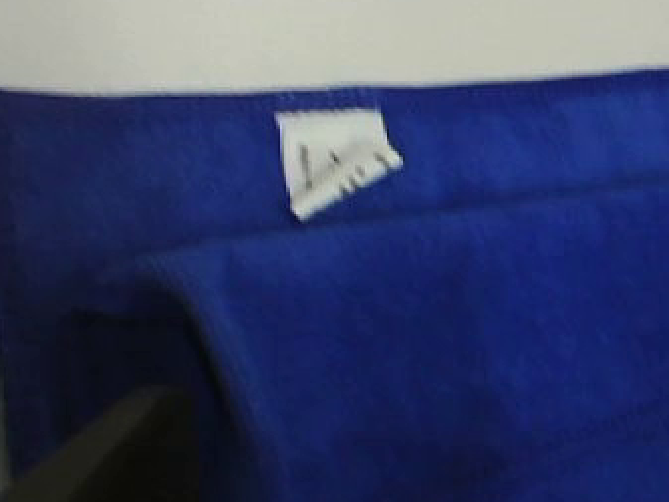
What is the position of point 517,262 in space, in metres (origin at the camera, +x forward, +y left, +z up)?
(0.218, -0.041, -0.003)

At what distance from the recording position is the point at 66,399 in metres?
0.184

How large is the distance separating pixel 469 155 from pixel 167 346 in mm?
86

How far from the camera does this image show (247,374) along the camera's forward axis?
0.182 meters

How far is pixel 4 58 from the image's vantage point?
0.660 feet

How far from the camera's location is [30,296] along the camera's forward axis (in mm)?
187

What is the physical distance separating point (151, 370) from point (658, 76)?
0.532ft

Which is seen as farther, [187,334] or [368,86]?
[368,86]

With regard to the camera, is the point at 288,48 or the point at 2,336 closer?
the point at 2,336

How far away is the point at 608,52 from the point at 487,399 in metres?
0.112

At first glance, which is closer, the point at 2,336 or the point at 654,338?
the point at 2,336

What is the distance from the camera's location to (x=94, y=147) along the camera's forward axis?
7.85 inches

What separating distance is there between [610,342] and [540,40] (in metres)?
0.084

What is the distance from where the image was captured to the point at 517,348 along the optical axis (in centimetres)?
21.1

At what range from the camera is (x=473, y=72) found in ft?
0.794

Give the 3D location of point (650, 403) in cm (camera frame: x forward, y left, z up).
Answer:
(22.2, -7.3, -3.5)

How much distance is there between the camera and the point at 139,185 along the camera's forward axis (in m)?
0.200

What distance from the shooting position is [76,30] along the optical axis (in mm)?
208

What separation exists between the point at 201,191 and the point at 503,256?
0.220 feet

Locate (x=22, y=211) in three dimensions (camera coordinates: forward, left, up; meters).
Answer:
(0.191, 0.057, 0.008)
